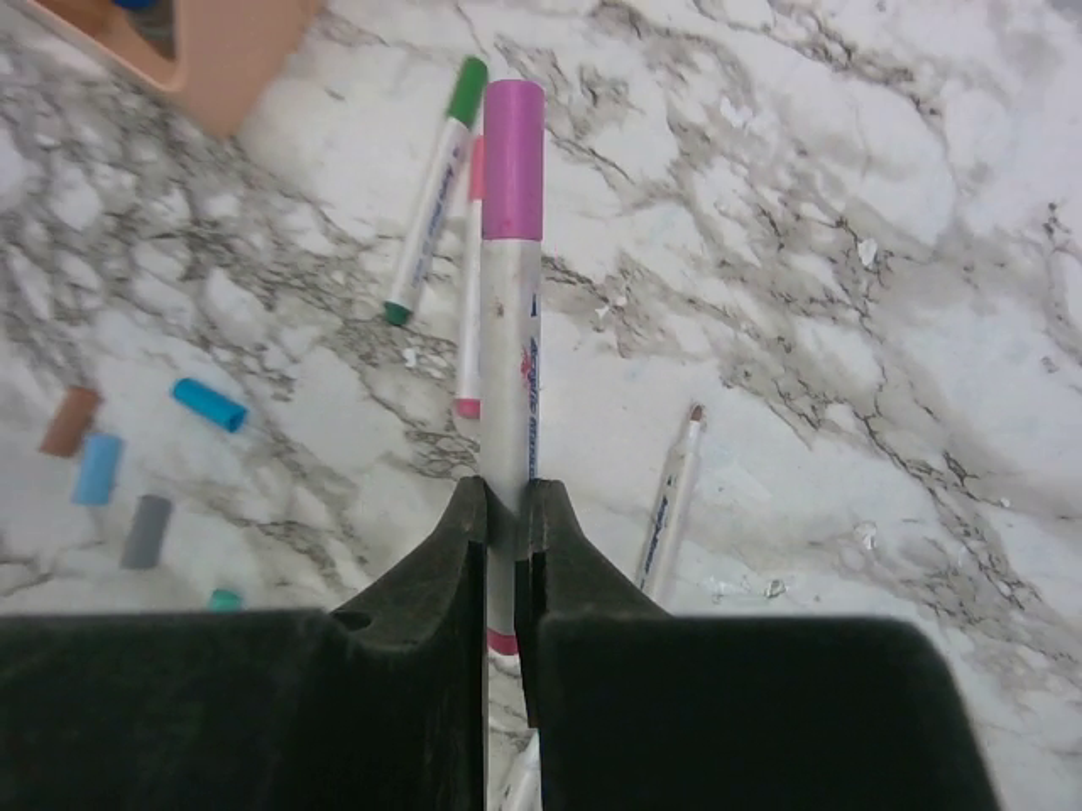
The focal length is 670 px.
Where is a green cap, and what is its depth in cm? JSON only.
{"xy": [470, 83], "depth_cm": 29.5}
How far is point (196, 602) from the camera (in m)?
0.287
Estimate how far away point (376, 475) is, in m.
0.289
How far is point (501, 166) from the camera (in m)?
0.129
